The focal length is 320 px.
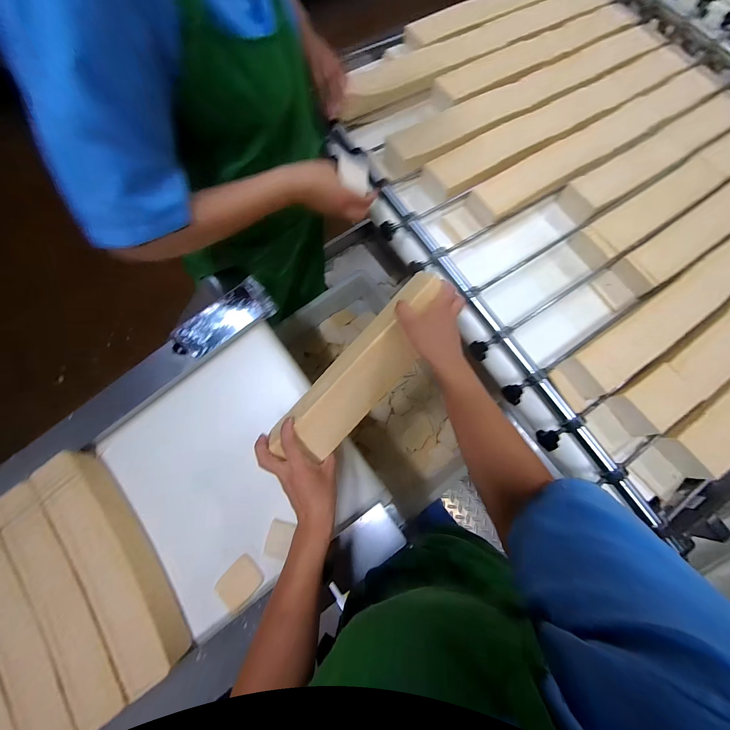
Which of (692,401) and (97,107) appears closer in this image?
(97,107)

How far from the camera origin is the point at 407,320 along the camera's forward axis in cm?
43.7

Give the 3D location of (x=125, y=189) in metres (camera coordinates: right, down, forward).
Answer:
(-0.264, -0.193, 0.349)

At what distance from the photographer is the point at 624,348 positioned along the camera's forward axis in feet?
1.728

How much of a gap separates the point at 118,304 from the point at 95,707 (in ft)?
5.205

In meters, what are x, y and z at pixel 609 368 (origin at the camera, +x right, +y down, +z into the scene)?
(0.398, 0.006, 0.516)

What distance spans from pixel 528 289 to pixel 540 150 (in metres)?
0.294

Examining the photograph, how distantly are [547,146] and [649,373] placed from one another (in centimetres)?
49.3

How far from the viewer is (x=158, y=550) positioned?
21.21 inches

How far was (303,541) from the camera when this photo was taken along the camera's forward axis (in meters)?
0.413

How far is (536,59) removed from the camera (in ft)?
2.435

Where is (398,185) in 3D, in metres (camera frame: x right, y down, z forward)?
(0.069, -0.374, 0.659)

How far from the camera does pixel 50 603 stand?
0.485 m

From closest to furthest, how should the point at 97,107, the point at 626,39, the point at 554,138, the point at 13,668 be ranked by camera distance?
the point at 97,107
the point at 13,668
the point at 554,138
the point at 626,39

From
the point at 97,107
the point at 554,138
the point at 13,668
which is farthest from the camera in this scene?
the point at 554,138

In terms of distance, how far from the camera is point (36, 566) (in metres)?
0.496

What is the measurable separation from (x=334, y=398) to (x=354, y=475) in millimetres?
174

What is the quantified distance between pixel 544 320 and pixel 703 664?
1.742 ft

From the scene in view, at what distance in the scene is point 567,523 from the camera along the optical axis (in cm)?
26.9

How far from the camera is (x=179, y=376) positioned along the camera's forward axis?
1.943ft

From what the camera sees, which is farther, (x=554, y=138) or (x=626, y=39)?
(x=626, y=39)

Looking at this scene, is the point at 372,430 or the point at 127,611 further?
the point at 372,430

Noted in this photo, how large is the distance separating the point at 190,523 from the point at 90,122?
1.906 feet
